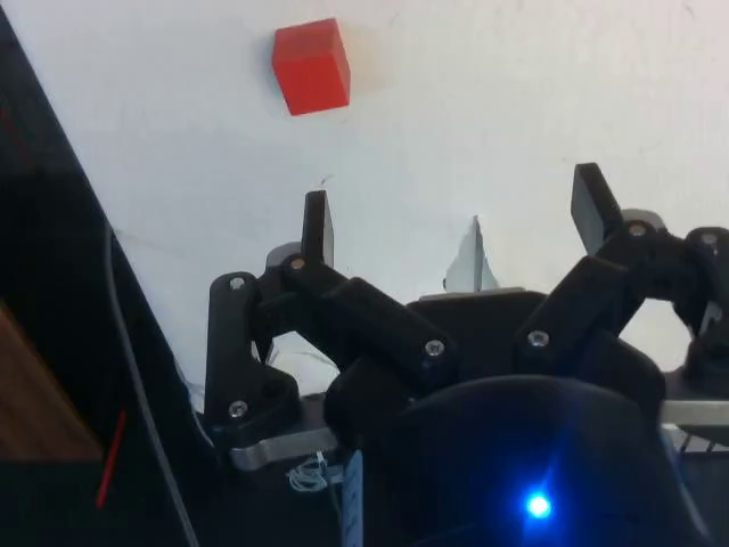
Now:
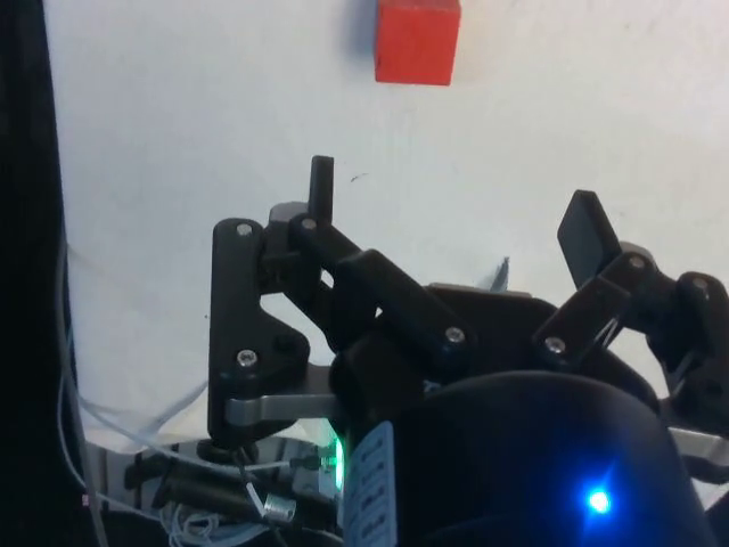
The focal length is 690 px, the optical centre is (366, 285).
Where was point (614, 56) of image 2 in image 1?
[497, 38]
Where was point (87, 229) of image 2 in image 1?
[145, 259]
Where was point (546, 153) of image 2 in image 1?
[473, 126]
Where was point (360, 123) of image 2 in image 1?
[311, 139]
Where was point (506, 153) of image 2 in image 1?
[439, 134]
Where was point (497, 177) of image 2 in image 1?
[439, 154]
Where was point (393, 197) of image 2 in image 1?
[361, 188]
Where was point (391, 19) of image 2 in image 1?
[283, 71]
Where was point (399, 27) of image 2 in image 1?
[292, 75]
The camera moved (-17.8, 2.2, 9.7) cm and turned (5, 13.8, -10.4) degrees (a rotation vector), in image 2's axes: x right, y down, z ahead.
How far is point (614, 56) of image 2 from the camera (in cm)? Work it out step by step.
Same point in image 1: (497, 38)
Lens distortion: small
With the camera's turn undone = (497, 38) rotated by (-5, -13.8, 10.4) degrees = (364, 120)
Shift in x = 364 - 614 = -250 px
Pixels from centre = 364 - 366 = -2 px
Depth = (focal length * move right - pixels from centre * move ahead) / shift = (690 * (-17.8) - (-2) * 9.7) / (-250) = (-12282 - (-19.4)) / (-250) = -12262.6 / (-250) = 49.1 cm
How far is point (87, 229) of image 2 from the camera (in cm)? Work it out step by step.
Same point in image 1: (145, 259)
Lens distortion: small
With the camera's turn undone = (145, 259) rotated by (-5, -13.8, 10.4) degrees = (-52, 259)
Shift in x = -52 - 87 = -139 px
Pixels from centre = -52 - 366 = -418 px
Depth = (focal length * move right - pixels from centre * move ahead) / shift = (690 * (-17.8) - (-418) * 9.7) / (-139) = (-12282 - (-4054.6)) / (-139) = -8227.4 / (-139) = 59.2 cm
